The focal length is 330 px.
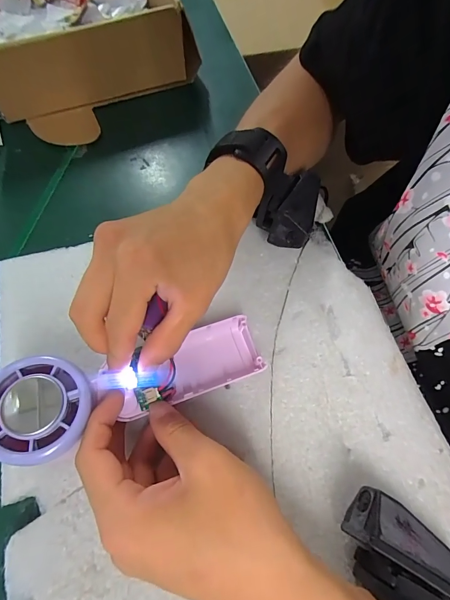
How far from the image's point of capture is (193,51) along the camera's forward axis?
35.2 centimetres

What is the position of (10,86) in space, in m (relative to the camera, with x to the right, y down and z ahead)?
(-0.202, -0.201, 0.312)

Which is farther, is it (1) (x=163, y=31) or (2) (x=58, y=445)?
(1) (x=163, y=31)

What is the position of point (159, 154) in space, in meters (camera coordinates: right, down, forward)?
(-0.066, -0.148, 0.338)

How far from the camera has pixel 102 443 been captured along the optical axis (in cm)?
17.2

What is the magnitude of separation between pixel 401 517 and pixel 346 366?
0.307 ft

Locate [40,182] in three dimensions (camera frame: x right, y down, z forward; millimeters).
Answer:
(-177, -113, 319)

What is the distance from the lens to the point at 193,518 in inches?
5.70

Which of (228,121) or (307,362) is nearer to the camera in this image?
(307,362)

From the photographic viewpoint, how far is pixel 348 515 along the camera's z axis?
0.625 ft

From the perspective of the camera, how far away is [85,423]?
18.0 cm

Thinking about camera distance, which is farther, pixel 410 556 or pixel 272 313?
pixel 272 313

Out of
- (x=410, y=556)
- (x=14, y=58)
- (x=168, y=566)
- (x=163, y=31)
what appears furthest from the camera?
(x=163, y=31)

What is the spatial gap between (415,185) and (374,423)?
0.156 metres

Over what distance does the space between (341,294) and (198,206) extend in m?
0.133

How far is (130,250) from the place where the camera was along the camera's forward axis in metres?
0.165

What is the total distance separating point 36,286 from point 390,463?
0.928ft

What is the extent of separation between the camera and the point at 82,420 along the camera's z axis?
0.180 meters

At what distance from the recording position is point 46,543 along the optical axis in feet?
0.638

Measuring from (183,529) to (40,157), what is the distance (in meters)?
0.349

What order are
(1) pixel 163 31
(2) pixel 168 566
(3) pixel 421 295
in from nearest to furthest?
(2) pixel 168 566 → (3) pixel 421 295 → (1) pixel 163 31

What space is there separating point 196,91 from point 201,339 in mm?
297

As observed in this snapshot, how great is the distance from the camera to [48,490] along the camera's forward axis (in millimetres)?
207
